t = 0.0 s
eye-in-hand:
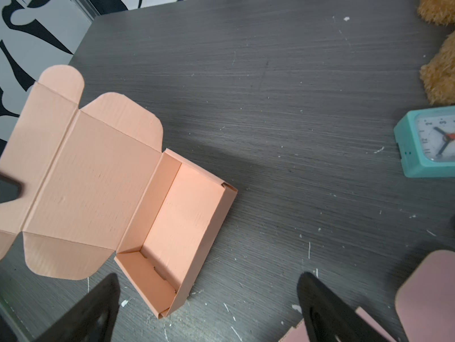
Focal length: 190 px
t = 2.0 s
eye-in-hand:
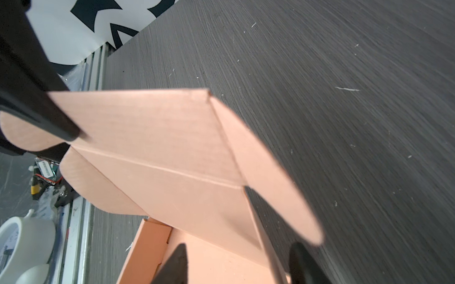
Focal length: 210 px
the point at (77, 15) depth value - 53.1 centimetres
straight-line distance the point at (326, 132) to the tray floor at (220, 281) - 16.9 centimetres
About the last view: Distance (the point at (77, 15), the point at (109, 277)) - 56.5 centimetres
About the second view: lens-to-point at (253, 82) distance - 28.0 centimetres
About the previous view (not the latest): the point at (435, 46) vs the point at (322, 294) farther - The point at (435, 46)
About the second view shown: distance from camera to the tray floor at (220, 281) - 20.1 centimetres
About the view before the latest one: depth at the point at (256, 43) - 35.1 centimetres
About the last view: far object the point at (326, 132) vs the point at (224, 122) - The point at (326, 132)
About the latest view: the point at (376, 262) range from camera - 15.3 centimetres
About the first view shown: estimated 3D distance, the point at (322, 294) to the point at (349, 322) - 1.4 centimetres
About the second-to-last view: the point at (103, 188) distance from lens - 21.7 centimetres
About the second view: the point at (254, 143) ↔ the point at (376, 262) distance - 16.2 centimetres
